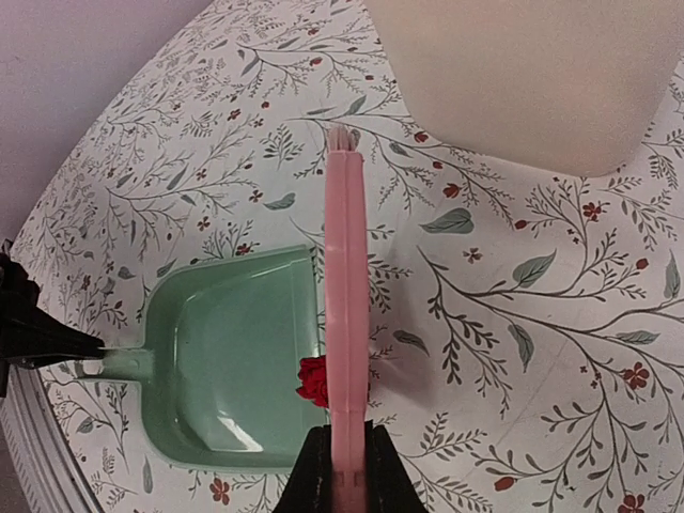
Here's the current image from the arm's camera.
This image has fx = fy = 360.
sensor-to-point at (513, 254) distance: 0.203 meters
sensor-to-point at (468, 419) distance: 0.174 meters
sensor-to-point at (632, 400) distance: 0.144 meters
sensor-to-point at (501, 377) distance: 0.177 meters
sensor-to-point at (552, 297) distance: 0.185 meters
